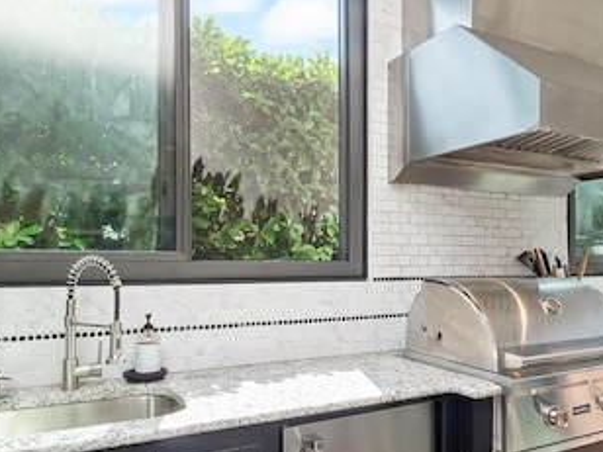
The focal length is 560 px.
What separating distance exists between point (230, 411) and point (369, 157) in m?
1.34

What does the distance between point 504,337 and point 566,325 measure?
357 millimetres

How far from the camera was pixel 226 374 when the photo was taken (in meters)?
2.03

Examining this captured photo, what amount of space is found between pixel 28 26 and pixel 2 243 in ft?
2.44

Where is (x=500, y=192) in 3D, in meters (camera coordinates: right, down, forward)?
(1.03, -0.17, 2.77)

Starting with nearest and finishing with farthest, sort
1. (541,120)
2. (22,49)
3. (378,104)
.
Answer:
(541,120), (22,49), (378,104)

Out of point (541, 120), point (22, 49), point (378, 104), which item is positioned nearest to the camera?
point (541, 120)

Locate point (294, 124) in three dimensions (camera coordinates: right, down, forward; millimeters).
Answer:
(-9, -441, 2511)

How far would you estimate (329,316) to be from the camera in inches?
92.1

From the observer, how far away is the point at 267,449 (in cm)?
154

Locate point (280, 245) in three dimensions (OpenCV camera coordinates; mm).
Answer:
(-68, 87, 2438)

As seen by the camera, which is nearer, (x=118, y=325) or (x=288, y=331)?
(x=118, y=325)

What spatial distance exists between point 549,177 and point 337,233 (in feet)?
3.83

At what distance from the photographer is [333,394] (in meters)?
1.69

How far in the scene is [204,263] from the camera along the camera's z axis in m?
2.20

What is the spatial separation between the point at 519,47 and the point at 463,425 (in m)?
1.40

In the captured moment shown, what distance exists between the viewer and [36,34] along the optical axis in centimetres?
212

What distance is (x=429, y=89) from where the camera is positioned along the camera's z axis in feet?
7.45

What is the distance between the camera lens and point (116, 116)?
220 cm

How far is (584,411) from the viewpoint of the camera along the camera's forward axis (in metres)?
1.85

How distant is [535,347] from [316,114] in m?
1.36

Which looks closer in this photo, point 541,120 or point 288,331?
point 541,120
